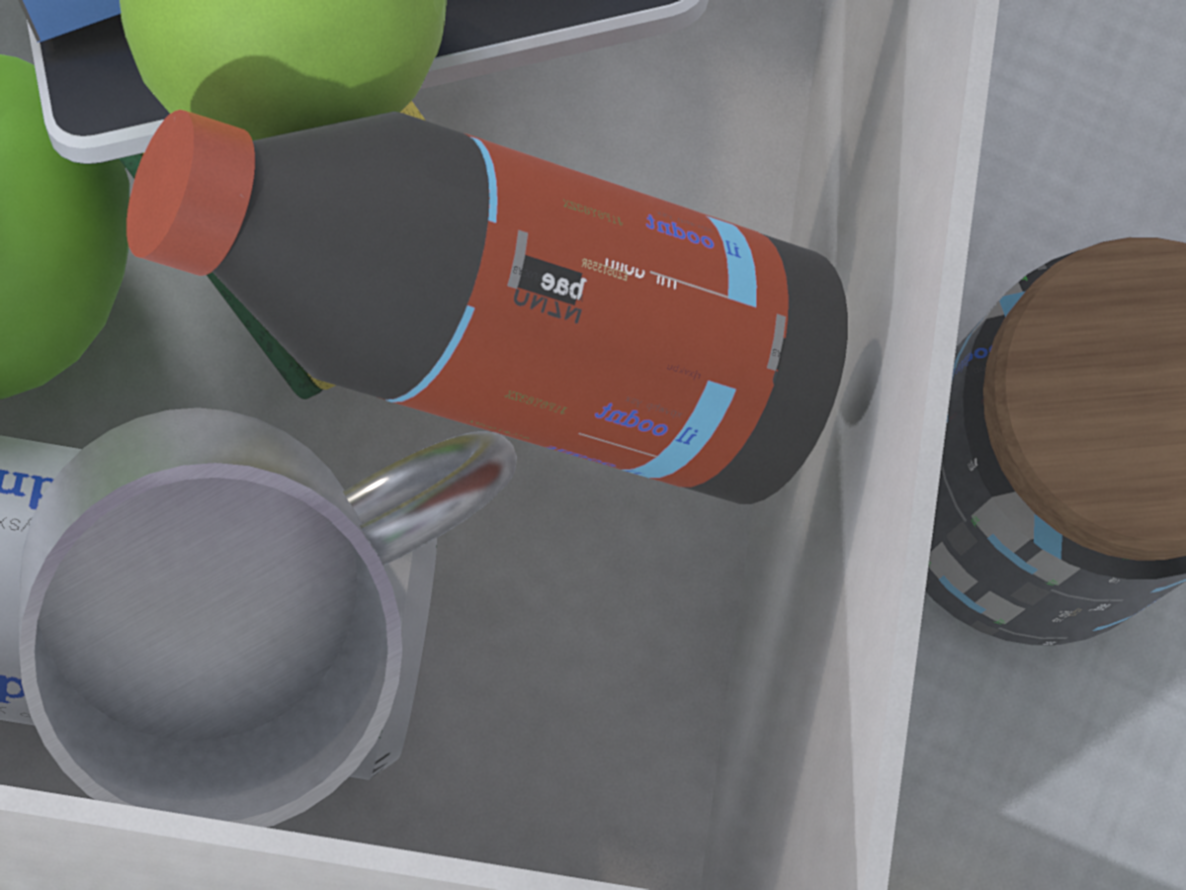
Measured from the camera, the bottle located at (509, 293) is 0.725 meters away.
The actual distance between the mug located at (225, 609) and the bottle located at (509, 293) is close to 0.145 meters.
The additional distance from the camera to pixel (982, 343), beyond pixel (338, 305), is 0.131 meters.
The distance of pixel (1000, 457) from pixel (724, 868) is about 0.121 meters.
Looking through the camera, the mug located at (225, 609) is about 0.836 meters away.
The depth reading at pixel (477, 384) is 0.733 meters.
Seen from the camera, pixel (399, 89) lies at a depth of 0.751 meters.
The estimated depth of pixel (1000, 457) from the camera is 0.835 meters.
